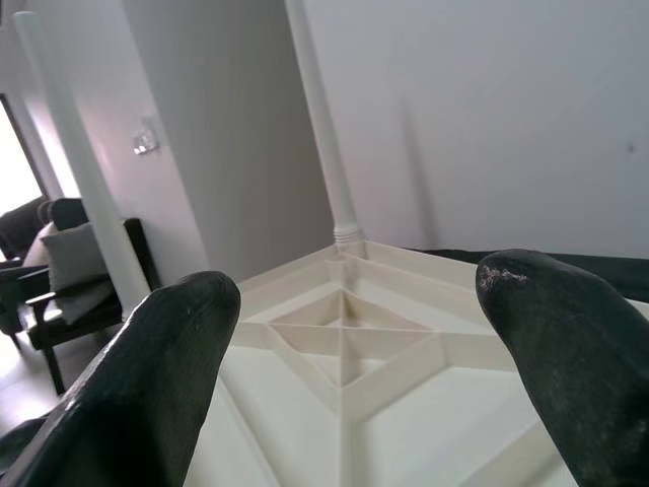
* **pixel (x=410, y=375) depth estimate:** 11.1 in
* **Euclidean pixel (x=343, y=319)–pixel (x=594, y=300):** 14.2 in
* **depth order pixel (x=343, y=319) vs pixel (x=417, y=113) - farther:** pixel (x=417, y=113)
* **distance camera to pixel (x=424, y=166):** 27.0 in
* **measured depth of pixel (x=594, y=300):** 2.7 in
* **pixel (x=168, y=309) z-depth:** 2.9 in
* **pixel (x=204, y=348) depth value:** 3.1 in
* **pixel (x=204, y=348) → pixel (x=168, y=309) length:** 0.5 in
